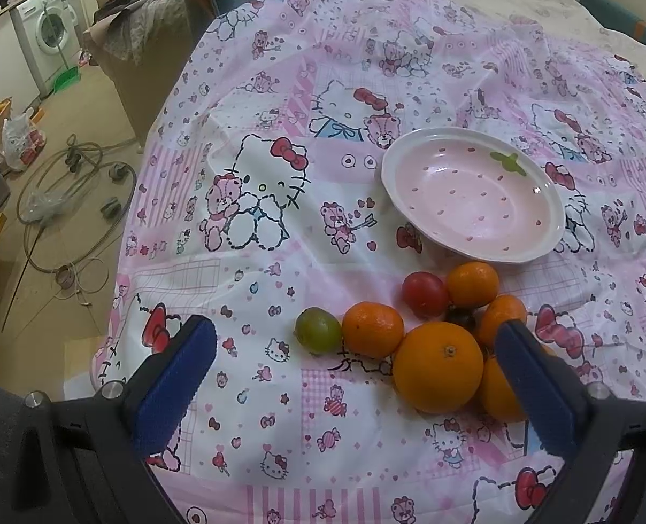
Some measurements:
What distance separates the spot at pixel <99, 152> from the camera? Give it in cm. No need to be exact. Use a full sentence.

From where the picture was taken, the spot at pixel <99, 152> is about 111 centimeters away.

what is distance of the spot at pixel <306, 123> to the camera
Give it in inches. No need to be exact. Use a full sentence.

In this image, the depth of the spot at pixel <306, 123> is roughly 14 inches.

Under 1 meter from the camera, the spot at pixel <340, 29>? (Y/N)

Y

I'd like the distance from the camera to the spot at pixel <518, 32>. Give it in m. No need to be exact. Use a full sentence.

Along the camera's viewing axis, the spot at pixel <518, 32> is 0.45 meters out.

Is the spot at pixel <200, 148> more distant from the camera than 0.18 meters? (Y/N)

Y

